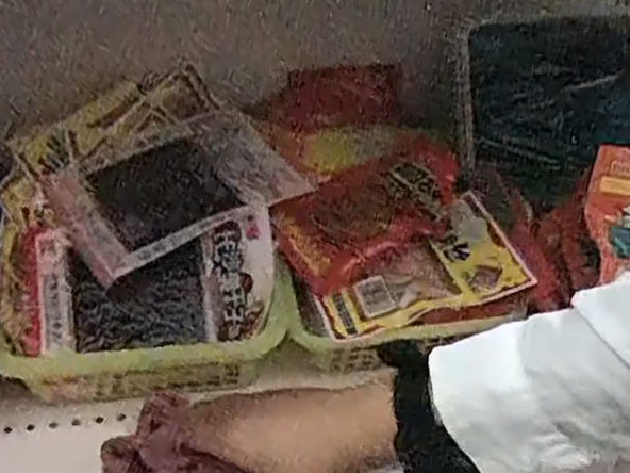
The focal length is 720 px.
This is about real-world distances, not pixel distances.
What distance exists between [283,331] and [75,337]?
0.482 ft

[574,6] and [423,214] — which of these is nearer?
[574,6]

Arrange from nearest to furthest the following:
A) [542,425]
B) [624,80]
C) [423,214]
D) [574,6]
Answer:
[542,425]
[574,6]
[423,214]
[624,80]

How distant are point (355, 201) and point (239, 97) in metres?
0.15

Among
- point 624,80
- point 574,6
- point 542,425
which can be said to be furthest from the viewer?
point 624,80

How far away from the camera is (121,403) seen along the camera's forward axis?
0.50 m

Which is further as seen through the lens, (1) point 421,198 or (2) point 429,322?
(1) point 421,198

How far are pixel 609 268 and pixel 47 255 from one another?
40.8 centimetres

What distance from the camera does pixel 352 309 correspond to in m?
0.51

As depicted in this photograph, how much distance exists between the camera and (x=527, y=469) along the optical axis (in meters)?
0.34

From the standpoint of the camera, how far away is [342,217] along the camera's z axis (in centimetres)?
55.6

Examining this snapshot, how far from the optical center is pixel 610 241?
514 mm

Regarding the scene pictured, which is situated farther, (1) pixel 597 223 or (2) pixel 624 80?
(2) pixel 624 80

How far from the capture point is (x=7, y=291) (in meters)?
0.51

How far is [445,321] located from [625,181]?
6.44 inches

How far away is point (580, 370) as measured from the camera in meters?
0.31

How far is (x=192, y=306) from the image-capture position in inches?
20.38

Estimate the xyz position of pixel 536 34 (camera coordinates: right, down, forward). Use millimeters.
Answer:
(174, -158, 558)

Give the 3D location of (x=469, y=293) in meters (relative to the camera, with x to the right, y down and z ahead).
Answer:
(0.111, 0.041, 0.511)

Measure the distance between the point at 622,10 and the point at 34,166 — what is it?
1.487 ft

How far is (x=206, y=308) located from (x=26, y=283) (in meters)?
0.13

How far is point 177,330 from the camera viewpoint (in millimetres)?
514

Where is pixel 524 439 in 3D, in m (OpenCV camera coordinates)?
(0.098, 0.095, 0.335)
